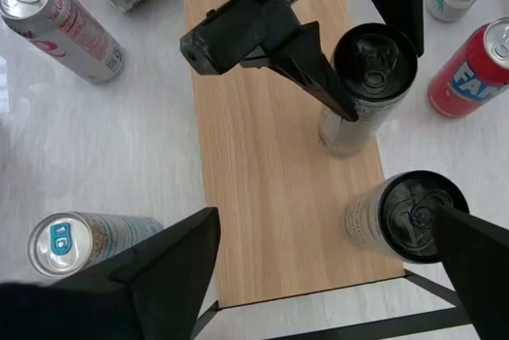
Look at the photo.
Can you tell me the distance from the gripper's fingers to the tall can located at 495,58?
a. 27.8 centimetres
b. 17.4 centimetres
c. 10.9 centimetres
a.
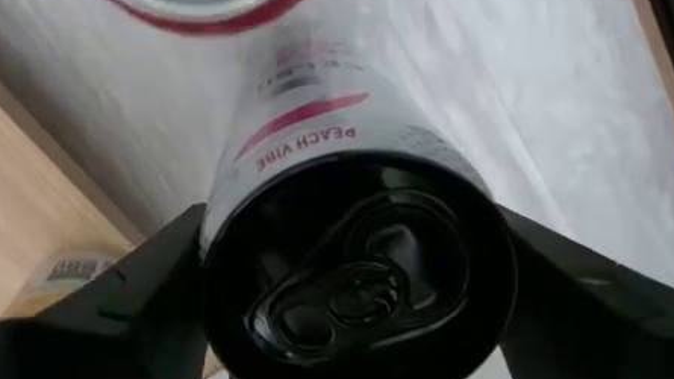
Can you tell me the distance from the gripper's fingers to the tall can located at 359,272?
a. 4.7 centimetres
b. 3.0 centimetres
b.
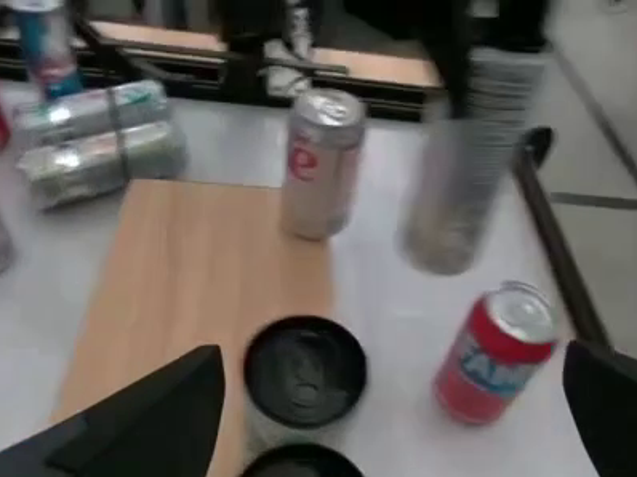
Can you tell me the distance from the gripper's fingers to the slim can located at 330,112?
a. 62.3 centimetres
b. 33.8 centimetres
b.
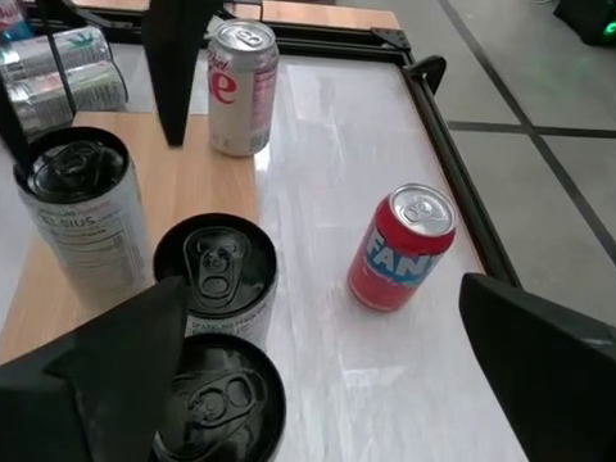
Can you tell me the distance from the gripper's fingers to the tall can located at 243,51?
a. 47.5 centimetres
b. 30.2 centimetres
b.
